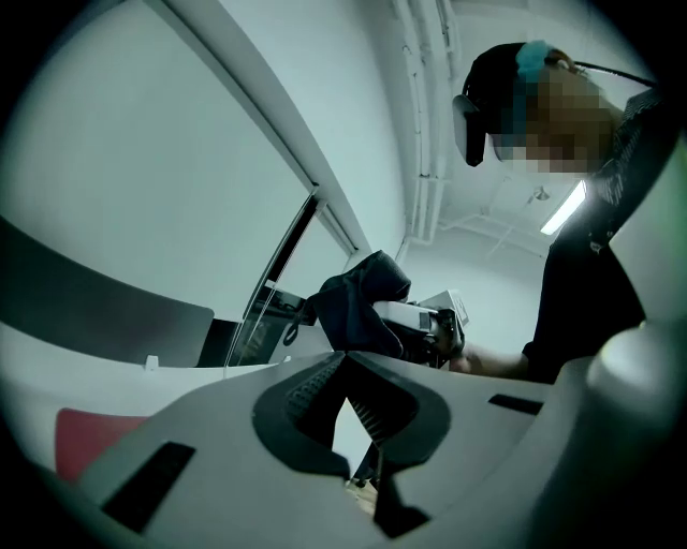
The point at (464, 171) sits 45.6 in from the camera.
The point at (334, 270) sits 49.0 in from the camera.
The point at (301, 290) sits 40.6 in from the camera.
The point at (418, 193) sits 55.4 in from the camera.
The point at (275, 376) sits 2.8 in from the camera.
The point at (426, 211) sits 62.9 in from the camera.
